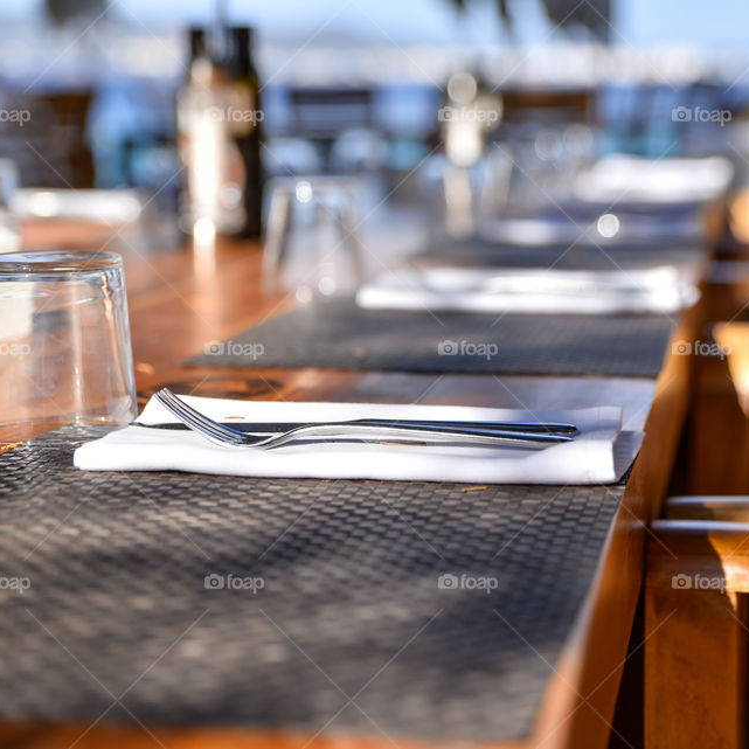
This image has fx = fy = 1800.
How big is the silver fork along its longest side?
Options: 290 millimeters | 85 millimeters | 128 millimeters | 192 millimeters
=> 192 millimeters
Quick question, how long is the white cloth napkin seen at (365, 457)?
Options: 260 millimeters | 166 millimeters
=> 260 millimeters
